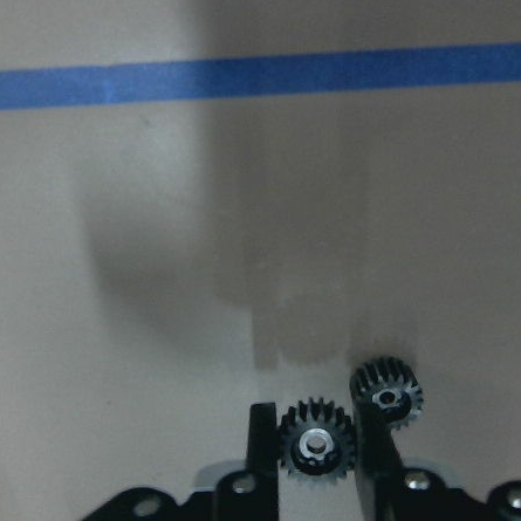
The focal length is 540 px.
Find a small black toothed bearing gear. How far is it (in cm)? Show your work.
Pixel: (382, 381)
Edge pixels: (359, 367), (420, 411)
Span in pixels = √((420 − 359)² + (411 − 367)²) = 75 px
Actual span ≈ 2.3 cm
Depth = focal length × actual span ÷ span in pixels = 540 × 2.3 ÷ 75 = 16.6 cm
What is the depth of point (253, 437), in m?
0.136
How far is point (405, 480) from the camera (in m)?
0.113
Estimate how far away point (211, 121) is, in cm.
14.9
